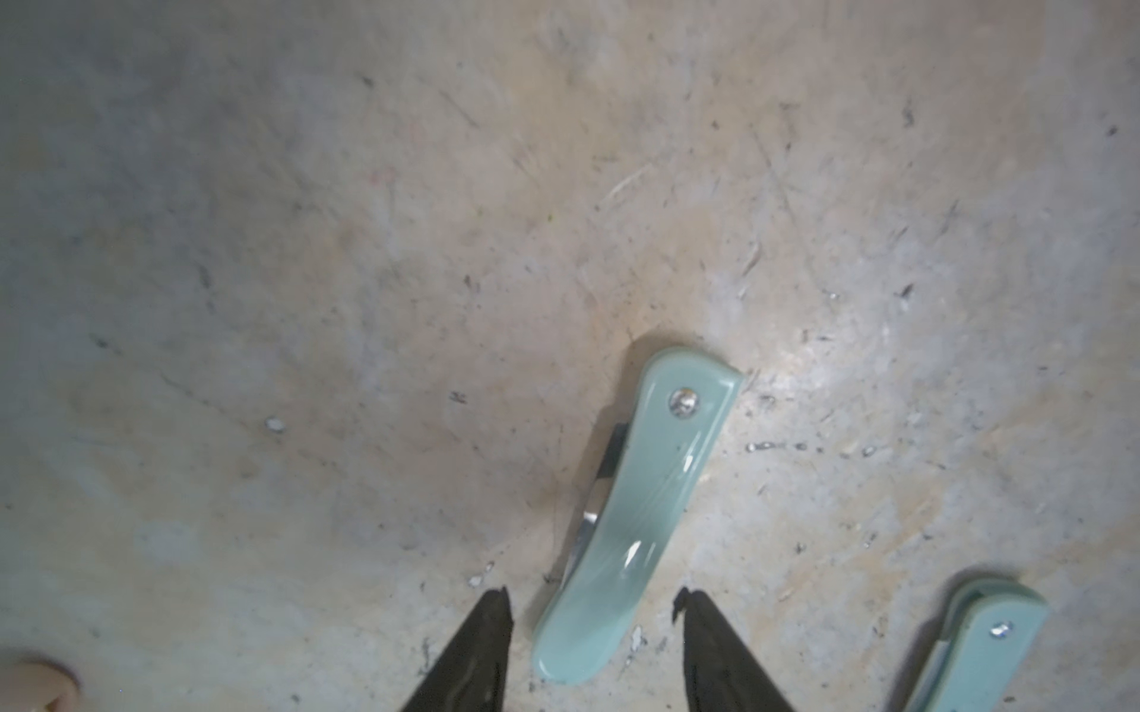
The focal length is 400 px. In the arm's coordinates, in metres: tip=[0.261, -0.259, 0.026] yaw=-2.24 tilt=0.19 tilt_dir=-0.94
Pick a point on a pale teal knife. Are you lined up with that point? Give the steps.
Pale teal knife: pixel (642, 511)
Going straight down, the gripper lands at: (580, 565)
Error right in the picture ≈ 0.015 m
Error up in the picture ≈ 0.016 m
Picture right, in the arm's axes = (cos(yaw), sin(yaw)) = (cos(-2.24), sin(-2.24)) = (-0.620, -0.784)
Picture up, in the arm's axes = (-sin(yaw), cos(yaw)) = (0.784, -0.620)
Move = error right × picture right + error up × picture up = 0.015 × (-0.620, -0.784) + 0.016 × (0.784, -0.620) = (0.003, -0.022) m
Goal = tip + move = (0.261, -0.259) + (0.003, -0.022) = (0.264, -0.281) m
Length of the move = √(0.003² + (-0.022)²) = 0.022 m
Lined up (within 0.02 m)? 0.022 ≥ 0.02, so no
